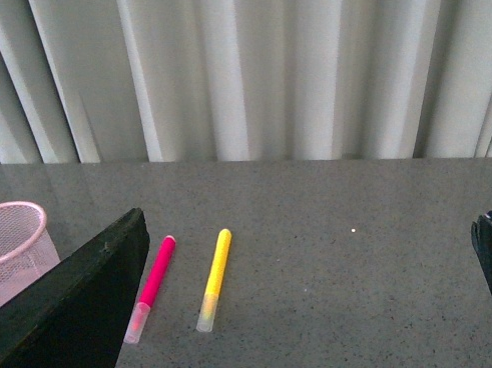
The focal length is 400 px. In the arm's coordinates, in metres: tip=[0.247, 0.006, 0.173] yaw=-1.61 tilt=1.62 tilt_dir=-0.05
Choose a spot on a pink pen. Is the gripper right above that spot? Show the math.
Pink pen: pixel (147, 297)
Going straight down, the gripper lands: below the picture
Error right in the picture ~ -0.143 m
Error up in the picture ~ 0.210 m
Picture right, in the arm's axes = (cos(yaw), sin(yaw)) = (cos(-1.61), sin(-1.61)) = (-0.039, -0.999)
Picture up, in the arm's axes = (-sin(yaw), cos(yaw)) = (0.999, -0.039)
Move = error right * picture right + error up * picture up = -0.143 * (-0.039, -0.999) + 0.210 * (0.999, -0.039) = (0.215, 0.135) m
Goal = tip + move = (0.247, 0.006) + (0.215, 0.135) = (0.462, 0.141) m
Distance to move = sqrt(0.215**2 + 0.135**2) = 0.254 m
Lined up (within 0.02 m)? 0.254 >= 0.02, so no
